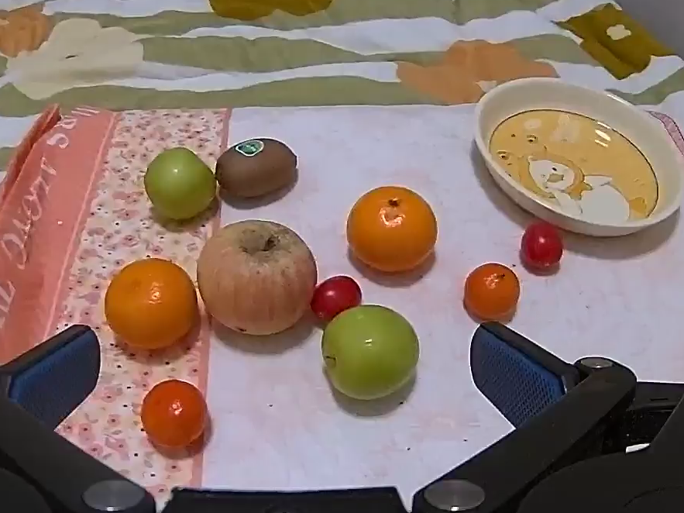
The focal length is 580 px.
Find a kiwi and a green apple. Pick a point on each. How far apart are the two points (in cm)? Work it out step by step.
Kiwi: at (253, 168), depth ≈ 43.1 cm
Green apple: at (369, 346), depth ≈ 30.3 cm
Difference across the image ≈ 12.4 cm
Depth difference = 43.1 - 30.3 = 12.8 cm
Total distance = sqrt(difference across the image^2 + depth difference^2) = sqrt(12.4^2 + 12.8^2) = 17.8 cm
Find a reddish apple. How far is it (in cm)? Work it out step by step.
Location: (335, 294)
Edges: (311, 308), (357, 284)
Span in pixels = sqrt((357 - 311)^2 + (308 - 284)^2) = 52 px
True span ≈ 3.3 cm
Depth = focal length * true span / span in pixels = 580 * 3.3 / 52 = 36.8 cm
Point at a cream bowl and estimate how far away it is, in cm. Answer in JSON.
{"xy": [511, 98], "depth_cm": 50.3}
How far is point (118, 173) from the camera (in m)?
0.48
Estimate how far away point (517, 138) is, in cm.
48.9
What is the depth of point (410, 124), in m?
0.52
